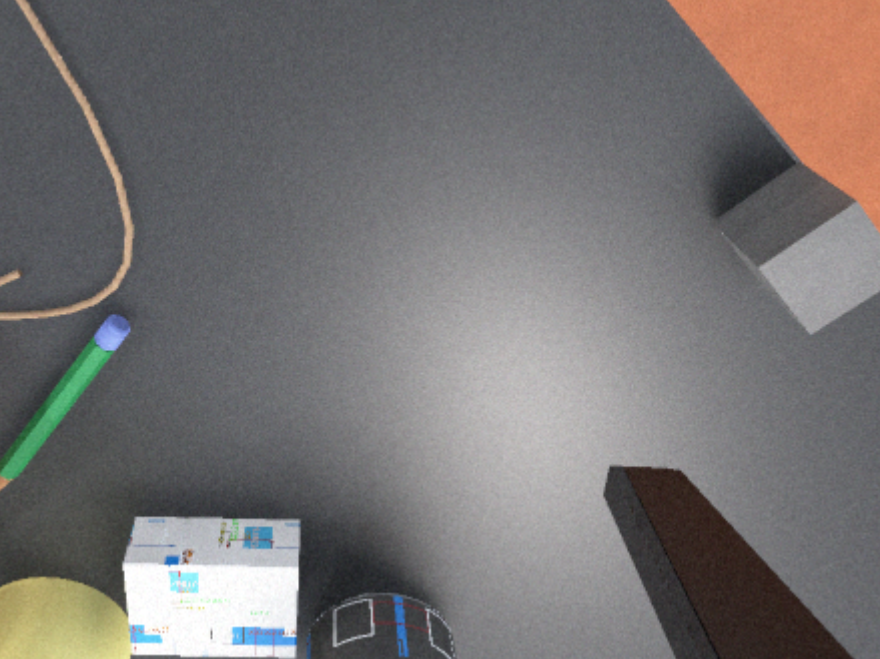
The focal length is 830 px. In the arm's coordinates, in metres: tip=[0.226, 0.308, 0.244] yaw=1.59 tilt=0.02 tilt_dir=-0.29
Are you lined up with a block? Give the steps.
Block: at (810, 247)
Going straight down, the gripper lands at: (315, 77)
Error right in the image ≈ 0.171 m
Error up in the image ≈ -0.043 m
Image right, in the arm's axes = (cos(yaw), sin(yaw)) = (cos(1.59), sin(1.59)) = (-0.019, 1.000)
Image up, in the arm's axes = (-sin(yaw), cos(yaw)) = (-1.000, -0.019)
Move = error right × image right + error up × image up = 0.171 × (-0.019, 1.000) + (-0.043) × (-1.000, -0.019) = (0.040, 0.172) m
Target = tip + move = (0.226, 0.308) + (0.040, 0.172) = (0.266, 0.480) m
Length of the move = √(0.040² + 0.172²) = 0.177 m
Lined up (within 0.02 m)? 0.177 ≥ 0.02, so no
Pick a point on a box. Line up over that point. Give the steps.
Box: at (213, 585)
Going straight down, the gripper lands at: (315, 77)
Error right in the image ≈ -0.039 m
Error up in the image ≈ -0.221 m
Image right, in the arm's axes = (cos(yaw), sin(yaw)) = (cos(1.59), sin(1.59)) = (-0.019, 1.000)
Image up, in the arm's axes = (-sin(yaw), cos(yaw)) = (-1.000, -0.019)
Move = error right × image right + error up × image up = -0.039 × (-0.019, 1.000) + (-0.221) × (-1.000, -0.019) = (0.222, -0.035) m
Target = tip + move = (0.226, 0.308) + (0.222, -0.035) = (0.448, 0.273) m
Length of the move = √(0.222² + (-0.035)²) = 0.225 m
Lined up already (within 0.02 m)? 0.225 ≥ 0.02, so no
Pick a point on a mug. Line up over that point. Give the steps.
Mug: at (37, 649)
Going straight down, the gripper lands at: (315, 77)
Error right in the image ≈ -0.117 m
Error up in the image ≈ -0.253 m
Image right, in the arm's axes = (cos(yaw), sin(yaw)) = (cos(1.59), sin(1.59)) = (-0.019, 1.000)
Image up, in the arm's axes = (-sin(yaw), cos(yaw)) = (-1.000, -0.019)
Move = error right × image right + error up × image up = -0.117 × (-0.019, 1.000) + (-0.253) × (-1.000, -0.019) = (0.255, -0.112) m
Target = tip + move = (0.226, 0.308) + (0.255, -0.112) = (0.481, 0.196) m
Length of the move = √(0.255² + (-0.112)²) = 0.279 m
Lined up already (within 0.02 m)? 0.279 ≥ 0.02, so no
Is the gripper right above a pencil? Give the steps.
Pencil: at (61, 399)
Going straight down, the gripper lands at: (315, 77)
Error right in the image ≈ -0.103 m
Error up in the image ≈ -0.137 m
Image right, in the arm's axes = (cos(yaw), sin(yaw)) = (cos(1.59), sin(1.59)) = (-0.019, 1.000)
Image up, in the arm's axes = (-sin(yaw), cos(yaw)) = (-1.000, -0.019)
Move = error right × image right + error up × image up = -0.103 × (-0.019, 1.000) + (-0.137) × (-1.000, -0.019) = (0.139, -0.100) m
Target = tip + move = (0.226, 0.308) + (0.139, -0.100) = (0.365, 0.208) m
Length of the move = √(0.139² + (-0.100)²) = 0.171 m
Lined up (within 0.02 m)? 0.171 ≥ 0.02, so no
